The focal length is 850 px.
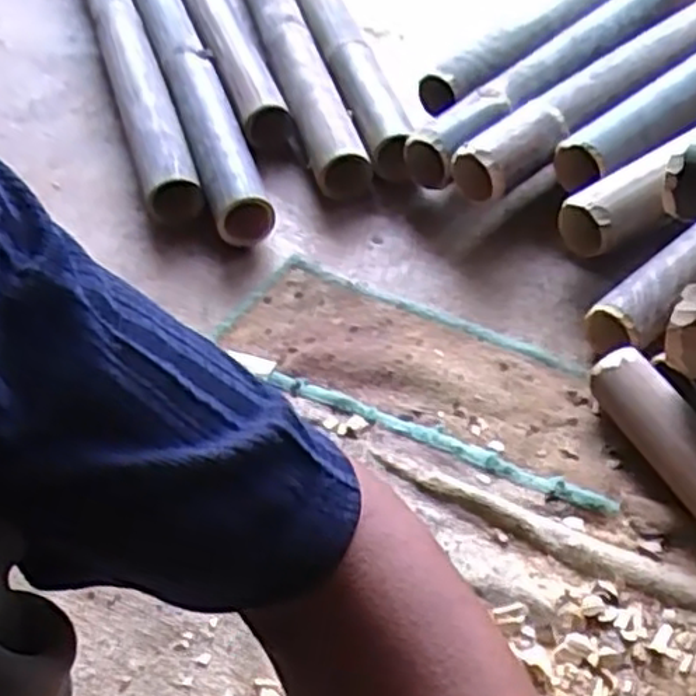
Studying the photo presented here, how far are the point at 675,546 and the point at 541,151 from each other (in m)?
0.402

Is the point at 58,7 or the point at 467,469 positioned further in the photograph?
the point at 58,7

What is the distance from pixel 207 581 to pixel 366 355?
495mm

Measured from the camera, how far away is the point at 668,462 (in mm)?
618

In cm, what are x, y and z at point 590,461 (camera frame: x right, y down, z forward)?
(19.3, 9.0, 66.6)

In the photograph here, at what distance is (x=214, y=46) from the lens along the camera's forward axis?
1053 millimetres

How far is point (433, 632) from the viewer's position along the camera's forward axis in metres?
0.272

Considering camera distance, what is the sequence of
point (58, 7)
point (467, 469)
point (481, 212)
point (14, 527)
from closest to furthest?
point (14, 527) → point (467, 469) → point (481, 212) → point (58, 7)

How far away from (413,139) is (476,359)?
0.849ft

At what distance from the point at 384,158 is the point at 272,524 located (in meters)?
0.698

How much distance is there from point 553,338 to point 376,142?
29.7 centimetres

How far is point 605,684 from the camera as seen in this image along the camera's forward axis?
1.799 ft

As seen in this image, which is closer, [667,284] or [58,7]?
[667,284]

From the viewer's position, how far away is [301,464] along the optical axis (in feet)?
0.911

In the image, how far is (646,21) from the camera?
0.988 meters

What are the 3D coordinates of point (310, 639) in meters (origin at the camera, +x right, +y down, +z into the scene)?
(-0.012, 0.098, 0.284)

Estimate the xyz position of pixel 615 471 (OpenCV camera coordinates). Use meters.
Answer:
(0.212, 0.098, 0.660)

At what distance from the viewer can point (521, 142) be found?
79.6cm

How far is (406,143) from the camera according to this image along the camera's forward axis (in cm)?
87.1

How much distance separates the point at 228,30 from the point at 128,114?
206mm

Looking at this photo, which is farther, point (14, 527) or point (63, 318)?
point (14, 527)

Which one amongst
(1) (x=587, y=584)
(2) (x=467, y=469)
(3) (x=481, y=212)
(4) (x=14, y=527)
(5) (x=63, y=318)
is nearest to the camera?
(5) (x=63, y=318)

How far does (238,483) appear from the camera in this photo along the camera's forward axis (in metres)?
0.257
